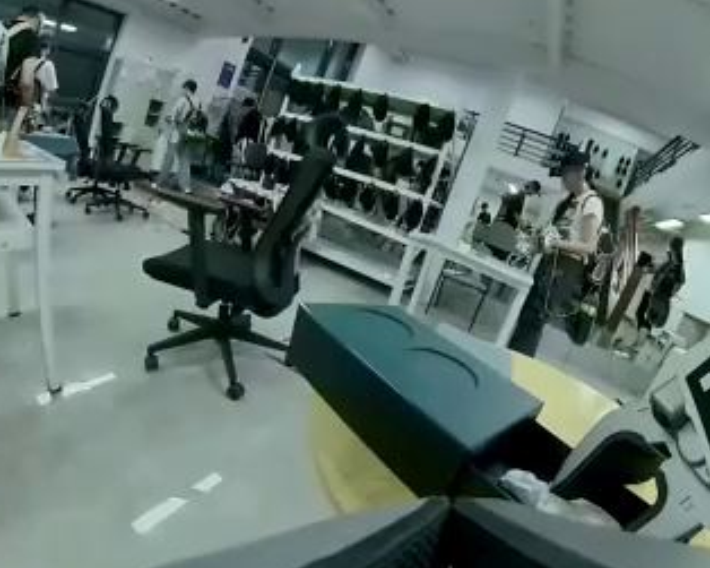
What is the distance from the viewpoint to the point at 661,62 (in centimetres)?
187.8

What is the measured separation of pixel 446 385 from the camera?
0.281m

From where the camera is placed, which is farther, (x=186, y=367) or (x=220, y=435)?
(x=186, y=367)

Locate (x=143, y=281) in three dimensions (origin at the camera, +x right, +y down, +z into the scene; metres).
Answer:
(-1.367, -0.043, 2.160)

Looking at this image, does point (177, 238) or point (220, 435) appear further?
point (177, 238)

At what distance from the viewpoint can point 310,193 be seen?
1371mm

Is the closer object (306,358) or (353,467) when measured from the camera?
(353,467)

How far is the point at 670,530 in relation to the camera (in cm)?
10.8

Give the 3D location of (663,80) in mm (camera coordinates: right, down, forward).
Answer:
(2526, -1943, 2051)

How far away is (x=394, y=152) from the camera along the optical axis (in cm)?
311.6

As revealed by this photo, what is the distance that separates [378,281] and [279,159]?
164.4 cm

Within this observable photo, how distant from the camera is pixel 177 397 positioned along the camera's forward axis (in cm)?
128.5

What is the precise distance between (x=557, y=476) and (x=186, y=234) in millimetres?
3730

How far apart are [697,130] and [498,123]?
193.0 centimetres

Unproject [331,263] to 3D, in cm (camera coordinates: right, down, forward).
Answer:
(-26.1, -22.4, 382.7)

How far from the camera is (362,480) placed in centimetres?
24.0

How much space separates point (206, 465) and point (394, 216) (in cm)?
255.0

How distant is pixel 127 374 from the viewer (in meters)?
1.316

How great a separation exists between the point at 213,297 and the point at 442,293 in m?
2.634

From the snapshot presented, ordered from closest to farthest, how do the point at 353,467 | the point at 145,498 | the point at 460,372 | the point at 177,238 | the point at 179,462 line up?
the point at 353,467 < the point at 460,372 < the point at 145,498 < the point at 179,462 < the point at 177,238

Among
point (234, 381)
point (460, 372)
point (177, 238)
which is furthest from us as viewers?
point (177, 238)

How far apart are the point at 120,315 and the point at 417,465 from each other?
1953mm

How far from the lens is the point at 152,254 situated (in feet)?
8.698
